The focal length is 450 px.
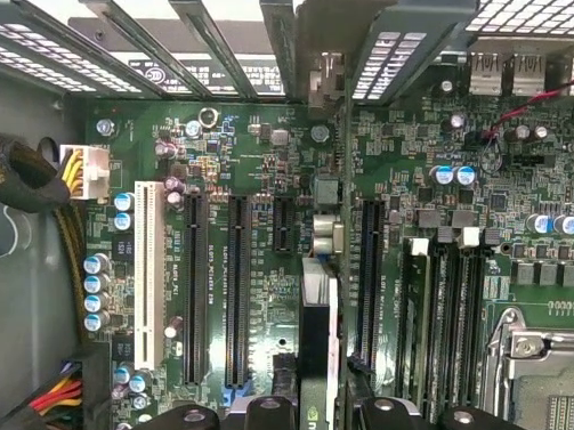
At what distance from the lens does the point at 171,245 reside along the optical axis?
0.21 metres

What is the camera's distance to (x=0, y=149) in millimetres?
156

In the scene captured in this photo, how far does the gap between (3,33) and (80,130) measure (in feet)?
0.30

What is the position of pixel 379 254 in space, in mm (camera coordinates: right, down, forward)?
(43, 18, 206)

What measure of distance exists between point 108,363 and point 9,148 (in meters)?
0.11

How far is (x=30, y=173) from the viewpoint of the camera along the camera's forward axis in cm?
16.7

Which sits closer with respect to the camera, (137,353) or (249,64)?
(249,64)

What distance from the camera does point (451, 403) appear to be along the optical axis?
0.21 meters

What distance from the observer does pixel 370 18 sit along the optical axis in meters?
0.10

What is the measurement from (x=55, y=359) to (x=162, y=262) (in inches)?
2.55

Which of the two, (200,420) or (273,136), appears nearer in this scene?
(200,420)

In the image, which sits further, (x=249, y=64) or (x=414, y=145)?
(x=414, y=145)

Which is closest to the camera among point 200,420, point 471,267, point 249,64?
point 200,420

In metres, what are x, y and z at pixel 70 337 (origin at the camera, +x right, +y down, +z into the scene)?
(-0.104, 0.059, 0.215)

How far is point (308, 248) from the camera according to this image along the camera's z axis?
0.688ft

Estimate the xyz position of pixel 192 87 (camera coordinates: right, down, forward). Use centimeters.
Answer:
(-3.9, -5.3, 18.9)

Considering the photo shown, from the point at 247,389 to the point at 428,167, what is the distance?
5.33 inches

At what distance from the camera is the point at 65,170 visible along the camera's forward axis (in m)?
0.19

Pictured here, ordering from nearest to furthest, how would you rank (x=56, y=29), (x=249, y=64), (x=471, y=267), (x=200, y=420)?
(x=200, y=420), (x=56, y=29), (x=249, y=64), (x=471, y=267)

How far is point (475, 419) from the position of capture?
9.6cm

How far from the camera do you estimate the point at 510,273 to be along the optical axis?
0.20 m

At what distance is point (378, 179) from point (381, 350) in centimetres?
8.1

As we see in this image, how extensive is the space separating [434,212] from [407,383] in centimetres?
8.2
